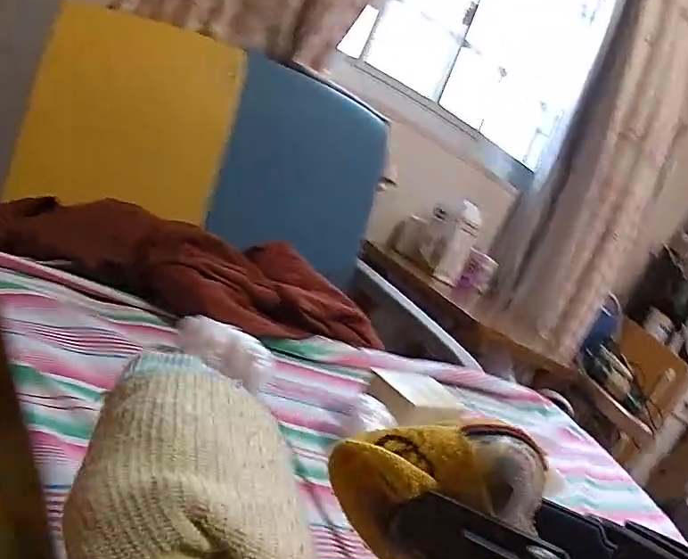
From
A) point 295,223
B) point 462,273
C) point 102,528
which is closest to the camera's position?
point 102,528

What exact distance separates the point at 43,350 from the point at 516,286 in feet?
5.721

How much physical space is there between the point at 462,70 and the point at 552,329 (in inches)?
34.93

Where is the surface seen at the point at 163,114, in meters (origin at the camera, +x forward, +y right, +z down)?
(0.969, -0.314, -0.325)

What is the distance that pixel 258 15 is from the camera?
45.53 inches

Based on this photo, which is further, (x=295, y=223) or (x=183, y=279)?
(x=295, y=223)

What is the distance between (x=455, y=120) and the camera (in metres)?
1.717

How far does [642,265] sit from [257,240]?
2067 mm

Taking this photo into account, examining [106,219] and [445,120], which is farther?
[445,120]

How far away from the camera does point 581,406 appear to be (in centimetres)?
195.3

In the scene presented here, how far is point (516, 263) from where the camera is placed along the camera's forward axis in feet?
6.011

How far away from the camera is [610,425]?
2.001 meters

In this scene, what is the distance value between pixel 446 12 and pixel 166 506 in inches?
71.58

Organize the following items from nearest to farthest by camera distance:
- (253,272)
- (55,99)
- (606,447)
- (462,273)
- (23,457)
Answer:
1. (23,457)
2. (253,272)
3. (55,99)
4. (462,273)
5. (606,447)

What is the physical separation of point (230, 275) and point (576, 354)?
1.779 meters

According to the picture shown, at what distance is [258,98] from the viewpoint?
42.35 inches

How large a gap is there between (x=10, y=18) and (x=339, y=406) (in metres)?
0.917

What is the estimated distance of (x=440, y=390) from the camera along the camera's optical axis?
0.481 m

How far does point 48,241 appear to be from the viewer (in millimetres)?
460

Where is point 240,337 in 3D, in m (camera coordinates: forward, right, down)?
(0.391, -0.075, 0.042)

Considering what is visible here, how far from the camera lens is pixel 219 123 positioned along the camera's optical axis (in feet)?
3.380

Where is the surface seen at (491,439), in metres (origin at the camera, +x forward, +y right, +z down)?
(0.156, 0.046, 0.045)

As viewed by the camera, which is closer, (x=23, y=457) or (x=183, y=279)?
(x=23, y=457)
